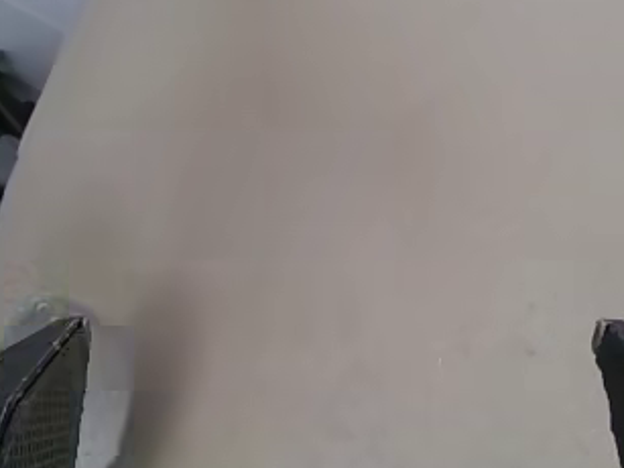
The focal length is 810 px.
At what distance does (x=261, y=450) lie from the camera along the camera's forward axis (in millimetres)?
281

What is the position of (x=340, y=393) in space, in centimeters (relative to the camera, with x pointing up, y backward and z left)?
(-5.2, -26.1, -0.9)

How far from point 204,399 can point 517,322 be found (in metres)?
0.15

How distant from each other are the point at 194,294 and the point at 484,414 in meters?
0.18

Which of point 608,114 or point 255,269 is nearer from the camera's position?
point 608,114

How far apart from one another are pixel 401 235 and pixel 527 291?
5.9cm

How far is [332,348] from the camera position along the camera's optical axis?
27.3 cm

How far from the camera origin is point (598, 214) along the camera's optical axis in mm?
210

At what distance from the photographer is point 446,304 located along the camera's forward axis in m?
0.24

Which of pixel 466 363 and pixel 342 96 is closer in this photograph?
pixel 466 363

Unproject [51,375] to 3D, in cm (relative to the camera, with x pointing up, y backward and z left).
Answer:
(-1.6, -8.9, 3.0)

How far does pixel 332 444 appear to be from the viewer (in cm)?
25.6

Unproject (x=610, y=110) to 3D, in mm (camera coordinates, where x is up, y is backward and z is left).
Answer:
(33, -220, -80)

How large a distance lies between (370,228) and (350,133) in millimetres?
51

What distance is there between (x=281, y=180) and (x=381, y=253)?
0.276 ft

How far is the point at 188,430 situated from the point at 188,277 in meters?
0.08

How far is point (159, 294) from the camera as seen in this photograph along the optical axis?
1.263ft

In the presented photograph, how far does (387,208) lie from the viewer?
27.9 centimetres

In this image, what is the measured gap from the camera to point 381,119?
302 mm

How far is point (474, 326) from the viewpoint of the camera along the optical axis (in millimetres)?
228
